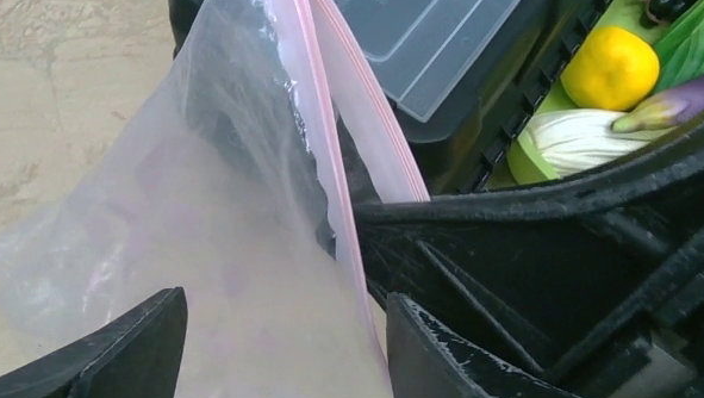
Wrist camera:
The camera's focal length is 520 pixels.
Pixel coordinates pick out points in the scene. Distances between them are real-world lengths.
Please estimate how far the spot at pixel (498, 352) lies from the spot at pixel (412, 266). 3.4 cm
Guess how far the spot at pixel (412, 266) is from the lens. 15.5 cm
How far is the spot at pixel (361, 231) from me, looking through this camera? 16.2 cm
Would the spot at pixel (696, 55) be farther from the viewpoint than the spot at pixel (491, 194)? (yes/no) Yes
